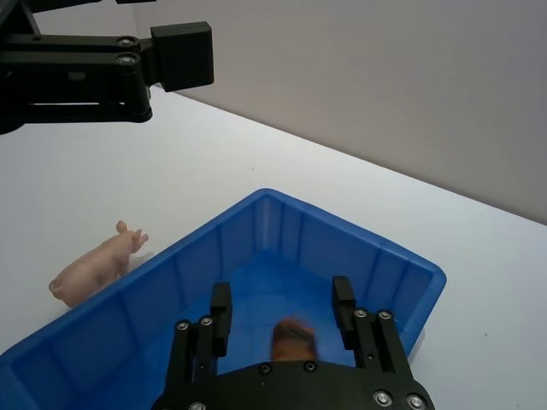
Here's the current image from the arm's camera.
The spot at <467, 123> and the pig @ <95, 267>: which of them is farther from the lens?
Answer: spot at <467, 123>
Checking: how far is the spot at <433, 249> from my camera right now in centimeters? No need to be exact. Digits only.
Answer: 37
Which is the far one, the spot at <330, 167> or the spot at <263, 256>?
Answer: spot at <330, 167>
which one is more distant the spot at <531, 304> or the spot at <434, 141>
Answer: spot at <434, 141>
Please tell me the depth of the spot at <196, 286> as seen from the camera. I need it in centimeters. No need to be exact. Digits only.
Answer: 29
